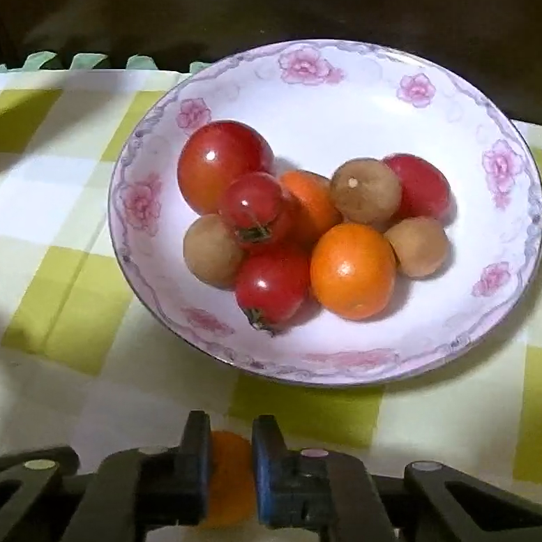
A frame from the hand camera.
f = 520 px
Prompt: Not the length, the width: how wide is the small orange fruit at (x=352, y=258)?
Response: Approximately 3.2 centimeters.

Prompt: Estimate the distance between the camera and the bowl at (x=325, y=103).
Response: Its depth is about 25.5 centimeters.

Prompt: Find the real distance, not the image one, between the small orange fruit at (x=352, y=258) and the bowl at (x=325, y=103).
Response: Just about 11.4 centimeters.

